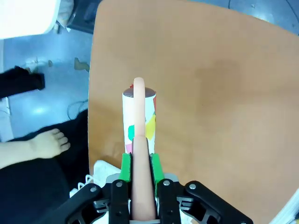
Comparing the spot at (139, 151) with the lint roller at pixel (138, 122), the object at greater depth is the lint roller at pixel (138, 122).
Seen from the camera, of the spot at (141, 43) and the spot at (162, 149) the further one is the spot at (162, 149).
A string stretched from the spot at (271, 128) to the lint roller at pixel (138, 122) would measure 29.6 centimeters.
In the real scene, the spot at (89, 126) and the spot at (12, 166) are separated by 36.8 centimeters, point to point.
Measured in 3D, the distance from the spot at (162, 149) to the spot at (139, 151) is 27.8 centimeters.
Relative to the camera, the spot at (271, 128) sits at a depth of 28.9 centimeters.
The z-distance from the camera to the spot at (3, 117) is 228.6 centimeters.
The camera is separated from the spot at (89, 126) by 46.3 centimeters.
